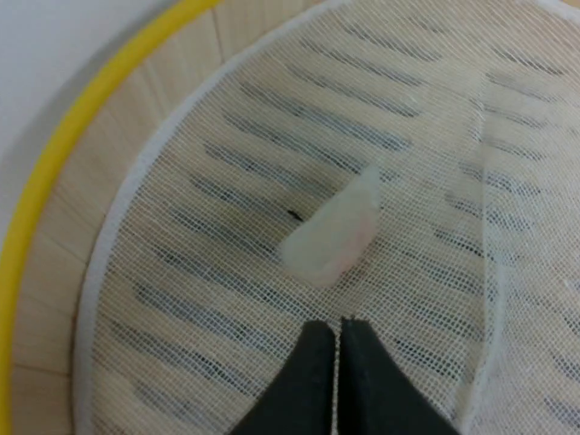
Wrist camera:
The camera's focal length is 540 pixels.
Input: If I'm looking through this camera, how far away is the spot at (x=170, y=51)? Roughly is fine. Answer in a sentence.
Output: The spot at (x=170, y=51) sits about 18 cm away.
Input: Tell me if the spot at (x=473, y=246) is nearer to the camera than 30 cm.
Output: Yes
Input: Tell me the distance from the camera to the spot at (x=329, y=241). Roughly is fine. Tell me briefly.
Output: Estimated at 19 cm.
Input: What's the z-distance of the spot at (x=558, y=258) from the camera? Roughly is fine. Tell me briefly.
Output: 18 cm or so.
